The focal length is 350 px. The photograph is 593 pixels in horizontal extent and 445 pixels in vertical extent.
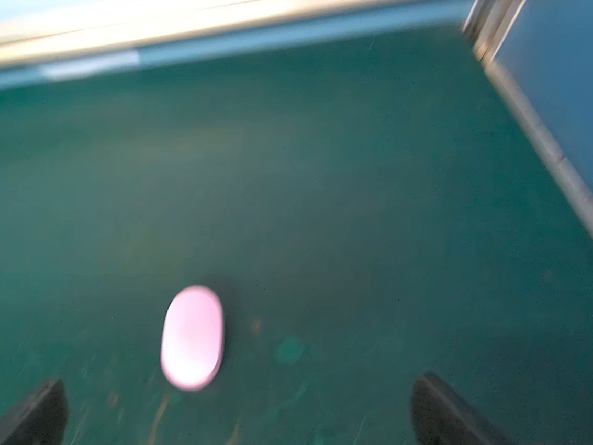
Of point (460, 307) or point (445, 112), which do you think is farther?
point (445, 112)

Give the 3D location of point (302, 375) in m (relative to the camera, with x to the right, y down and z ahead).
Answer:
(0.001, 0.098, 0.257)

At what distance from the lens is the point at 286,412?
245 millimetres

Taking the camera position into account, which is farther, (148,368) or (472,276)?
(472,276)

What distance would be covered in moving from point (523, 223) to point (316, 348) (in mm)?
193

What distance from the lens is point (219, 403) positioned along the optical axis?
0.244 meters

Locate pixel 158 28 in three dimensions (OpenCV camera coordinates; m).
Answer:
(-0.142, -0.188, 0.332)

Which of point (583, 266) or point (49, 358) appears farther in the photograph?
point (583, 266)

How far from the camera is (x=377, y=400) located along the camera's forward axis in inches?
9.99

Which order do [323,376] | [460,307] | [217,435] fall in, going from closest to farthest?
[217,435] < [323,376] < [460,307]

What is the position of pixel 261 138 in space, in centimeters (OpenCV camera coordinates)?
(-3.8, -8.1, 35.6)

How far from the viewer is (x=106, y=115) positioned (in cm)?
36.6

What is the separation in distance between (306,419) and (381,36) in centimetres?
38.6

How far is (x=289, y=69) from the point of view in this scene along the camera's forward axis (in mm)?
406

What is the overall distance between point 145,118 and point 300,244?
0.222 meters

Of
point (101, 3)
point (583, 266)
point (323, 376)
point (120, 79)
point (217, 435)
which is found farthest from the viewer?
point (120, 79)

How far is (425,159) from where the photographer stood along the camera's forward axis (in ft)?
1.150

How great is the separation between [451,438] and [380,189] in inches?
10.05

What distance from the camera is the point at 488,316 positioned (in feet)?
0.937

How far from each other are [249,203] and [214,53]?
20.6 centimetres

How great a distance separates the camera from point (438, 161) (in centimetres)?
35.0

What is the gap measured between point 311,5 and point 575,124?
9.30 inches

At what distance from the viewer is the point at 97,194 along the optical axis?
31.6 centimetres
